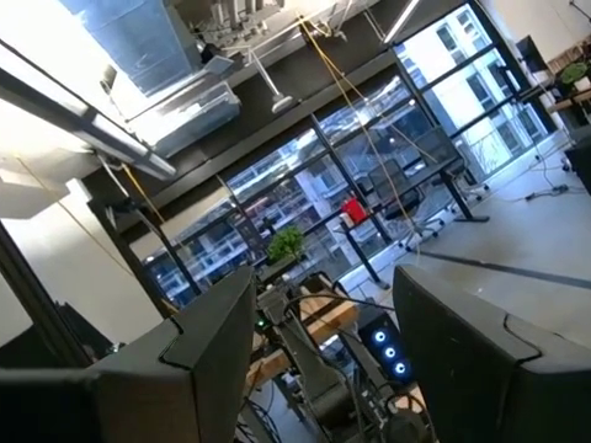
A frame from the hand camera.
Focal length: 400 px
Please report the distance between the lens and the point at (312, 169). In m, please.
Approx. 4.559 m
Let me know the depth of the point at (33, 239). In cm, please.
Approx. 378.1 cm
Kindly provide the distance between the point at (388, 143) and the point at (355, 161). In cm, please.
Approx. 44.3 cm
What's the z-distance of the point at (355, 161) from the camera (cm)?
Approx. 459.4 cm
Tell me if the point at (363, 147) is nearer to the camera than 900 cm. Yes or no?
Yes
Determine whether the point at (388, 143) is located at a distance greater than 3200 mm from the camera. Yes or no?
Yes
